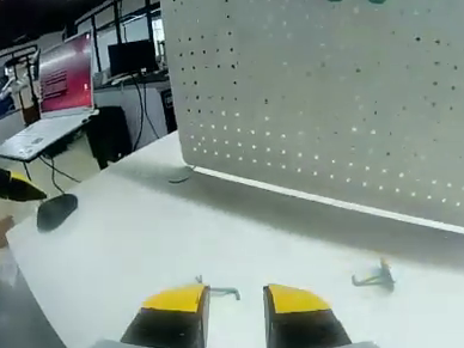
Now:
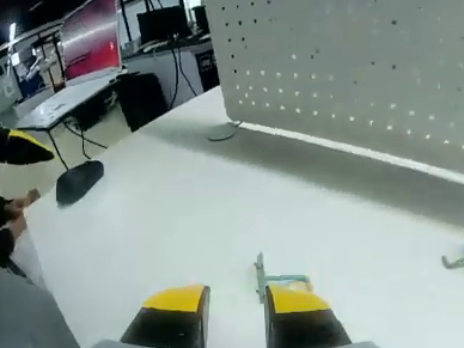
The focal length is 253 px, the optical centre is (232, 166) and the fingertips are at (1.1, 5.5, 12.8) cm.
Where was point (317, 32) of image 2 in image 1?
[262, 90]
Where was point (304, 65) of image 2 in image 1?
[246, 120]
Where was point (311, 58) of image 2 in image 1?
[255, 113]
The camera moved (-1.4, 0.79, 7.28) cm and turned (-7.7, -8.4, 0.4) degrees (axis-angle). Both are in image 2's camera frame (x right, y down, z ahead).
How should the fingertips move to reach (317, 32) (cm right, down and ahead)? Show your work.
Match in image 1: (262, 90)
Lens distortion: too large to triangulate
Estimated depth: about 25.8 cm
Right of the camera: about 10.1 cm
Down from the camera: about -15.9 cm
Offset = (right, down, depth) - fingertips = (10.1, -15.9, 25.8) - (1.1, 5.5, 12.8) = (9.0, -21.4, 13.0) cm
Between the fingers? no
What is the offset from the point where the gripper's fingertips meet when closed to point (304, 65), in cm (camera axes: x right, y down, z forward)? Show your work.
Match in image 1: (246, 120)
Lens distortion: too large to triangulate
Estimated depth: about 29.4 cm
Right of the camera: about 9.1 cm
Down from the camera: about -12.9 cm
Offset = (right, down, depth) - fingertips = (9.1, -12.9, 29.4) - (1.1, 5.5, 12.8) = (8.0, -18.4, 16.6) cm
Between the fingers? no
